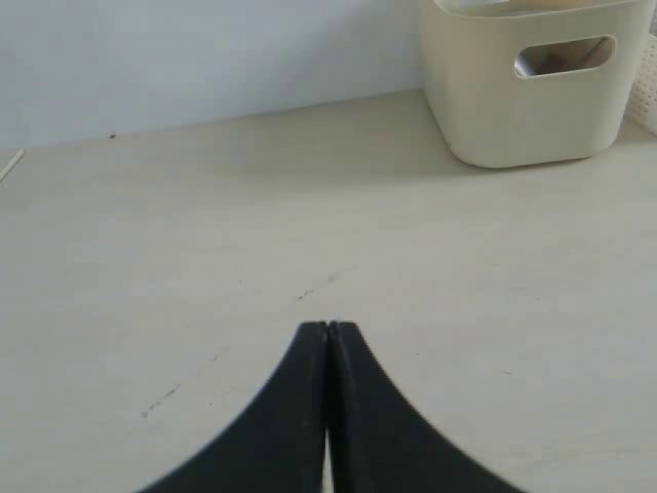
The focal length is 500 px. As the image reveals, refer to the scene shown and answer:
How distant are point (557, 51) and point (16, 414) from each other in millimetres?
537

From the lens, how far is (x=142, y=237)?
46.8cm

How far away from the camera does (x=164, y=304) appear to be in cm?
39.0

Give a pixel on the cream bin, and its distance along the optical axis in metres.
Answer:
[518,98], 0.427 metres

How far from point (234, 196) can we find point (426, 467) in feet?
1.503

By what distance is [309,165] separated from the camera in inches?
21.08

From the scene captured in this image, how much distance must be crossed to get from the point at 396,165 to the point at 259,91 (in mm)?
233

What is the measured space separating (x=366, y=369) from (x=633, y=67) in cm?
44.4

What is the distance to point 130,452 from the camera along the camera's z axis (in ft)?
0.958

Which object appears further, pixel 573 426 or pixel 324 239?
pixel 324 239

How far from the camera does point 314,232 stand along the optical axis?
1.440ft

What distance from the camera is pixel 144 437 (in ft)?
0.981

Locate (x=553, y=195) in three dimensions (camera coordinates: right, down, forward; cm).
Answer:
(19.4, -2.4, 43.5)

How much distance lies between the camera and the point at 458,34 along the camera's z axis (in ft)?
1.381

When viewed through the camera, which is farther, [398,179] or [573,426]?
[398,179]

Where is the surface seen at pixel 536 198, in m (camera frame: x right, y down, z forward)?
(0.180, -0.021, 0.436)

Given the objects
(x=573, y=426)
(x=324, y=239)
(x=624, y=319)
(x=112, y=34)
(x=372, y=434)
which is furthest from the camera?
(x=112, y=34)

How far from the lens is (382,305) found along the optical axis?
358 mm
